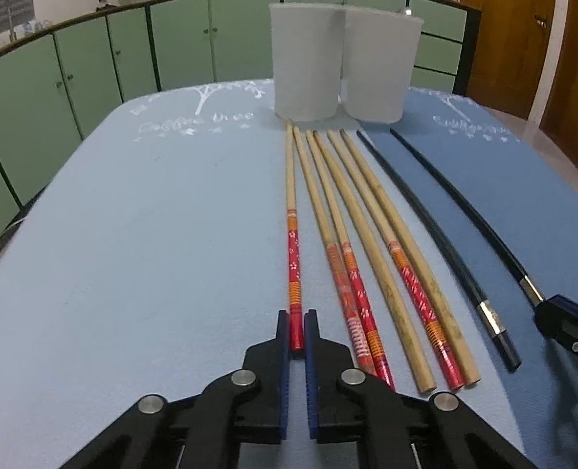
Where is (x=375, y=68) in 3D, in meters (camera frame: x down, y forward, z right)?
(-0.166, 0.257, 0.085)

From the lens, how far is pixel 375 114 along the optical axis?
0.965 feet

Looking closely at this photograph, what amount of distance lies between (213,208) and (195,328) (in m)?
0.087

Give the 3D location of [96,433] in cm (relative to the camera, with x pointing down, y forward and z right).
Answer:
(8.6, 9.0, -8.6)

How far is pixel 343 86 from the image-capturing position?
28.7cm

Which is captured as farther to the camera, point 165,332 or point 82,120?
point 82,120

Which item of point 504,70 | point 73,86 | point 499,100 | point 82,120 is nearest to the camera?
point 73,86

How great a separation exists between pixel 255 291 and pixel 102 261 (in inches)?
3.99

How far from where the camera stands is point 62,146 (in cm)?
113.7

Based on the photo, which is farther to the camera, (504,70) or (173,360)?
(504,70)

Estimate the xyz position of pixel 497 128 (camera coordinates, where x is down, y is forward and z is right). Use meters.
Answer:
(-0.150, 0.322, 0.286)

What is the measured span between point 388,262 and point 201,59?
2.085m

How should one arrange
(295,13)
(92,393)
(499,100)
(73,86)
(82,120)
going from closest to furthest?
(92,393)
(295,13)
(73,86)
(82,120)
(499,100)

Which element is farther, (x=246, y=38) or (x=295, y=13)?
(x=246, y=38)

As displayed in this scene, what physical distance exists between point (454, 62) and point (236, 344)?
2.003 meters

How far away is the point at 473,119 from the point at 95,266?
0.449 metres

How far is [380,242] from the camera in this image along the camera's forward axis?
0.171 metres

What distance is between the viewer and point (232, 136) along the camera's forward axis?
0.881 ft

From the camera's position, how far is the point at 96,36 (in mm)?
1130

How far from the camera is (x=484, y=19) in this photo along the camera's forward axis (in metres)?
1.500

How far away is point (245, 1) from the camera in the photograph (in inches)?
55.47

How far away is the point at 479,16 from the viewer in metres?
1.154

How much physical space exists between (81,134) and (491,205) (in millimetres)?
1708
